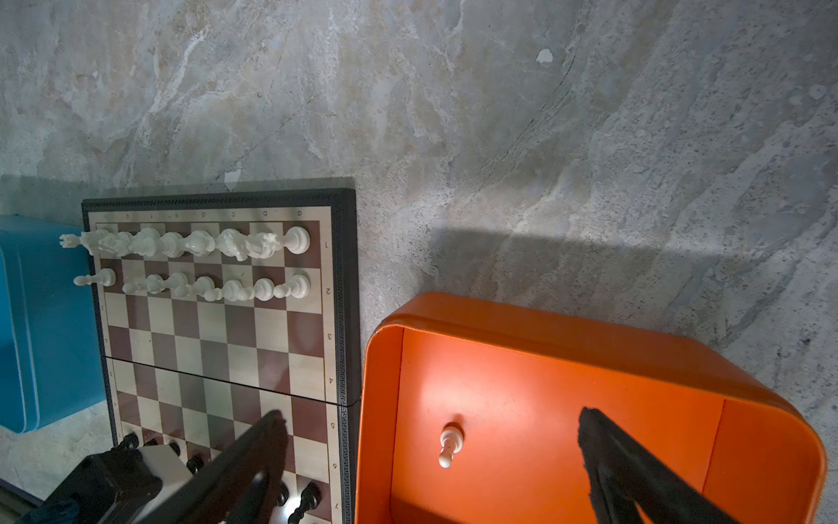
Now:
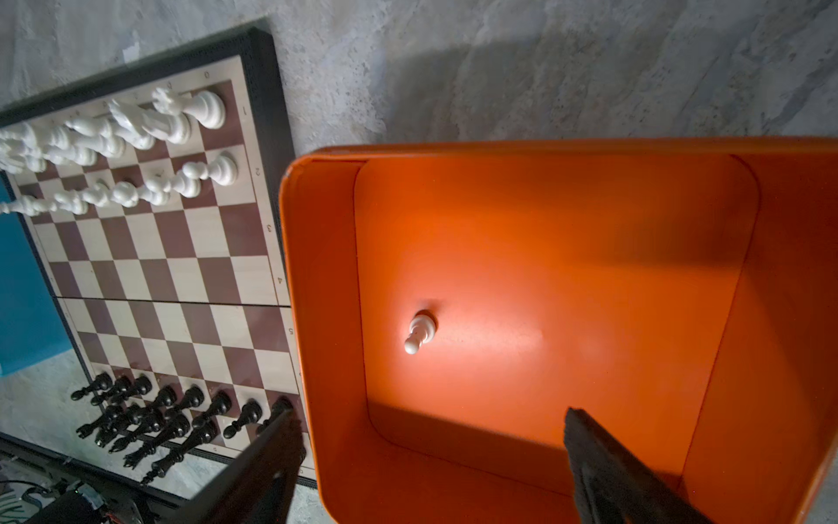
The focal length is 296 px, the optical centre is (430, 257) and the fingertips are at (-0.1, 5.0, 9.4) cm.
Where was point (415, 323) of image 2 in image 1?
[446, 436]
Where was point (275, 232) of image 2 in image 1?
[334, 342]
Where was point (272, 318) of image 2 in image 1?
[316, 411]
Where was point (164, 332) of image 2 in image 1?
[207, 406]
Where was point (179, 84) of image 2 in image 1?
[274, 214]
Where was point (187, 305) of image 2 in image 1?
[236, 386]
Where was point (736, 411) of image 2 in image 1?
out of view
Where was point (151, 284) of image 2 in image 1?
[206, 362]
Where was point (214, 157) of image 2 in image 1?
[292, 273]
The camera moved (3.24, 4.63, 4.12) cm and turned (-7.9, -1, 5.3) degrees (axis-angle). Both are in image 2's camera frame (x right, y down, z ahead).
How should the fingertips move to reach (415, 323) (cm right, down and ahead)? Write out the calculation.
Match in image 1: (446, 436)
Lens distortion: small, but non-square pixels can throw off triangulation
Depth ≈ 16.9 cm
Right of the camera ≈ -0.8 cm
Down from the camera ≈ 3.5 cm
From the fingertips = (right, down, depth) − fingertips = (-0.8, 3.5, 16.9) − (-0.1, 5.0, 9.4) = (-0.7, -1.5, 7.5) cm
Would closing now pinch that exact spot? no
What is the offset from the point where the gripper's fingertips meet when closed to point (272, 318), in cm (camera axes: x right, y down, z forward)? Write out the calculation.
Match in image 1: (316, 411)
Lens distortion: small
Without the rotation = (316, 411) rotated by (7.9, 1, -5.3) degrees = (340, 370)
Disparity in x = 340 − 272 = 68 px
Pixels from centre = 340 − 430 = -90 px
Depth = (focal length × move right − pixels from centre × move ahead) / disparity = (296 × 3.24 − (-90) × 4.12) / 68 = (959.04 − (-370.8)) / 68 = 1329.84 / 68 = 19.6 cm
Right of the camera ≈ -10.5 cm
Down from the camera ≈ 3.8 cm
From the fingertips = (right, down, depth) − fingertips = (-10.5, 3.8, 19.6) − (-0.1, 5.0, 9.4) = (-10.4, -1.2, 10.2) cm
Would closing now pinch that exact spot? no
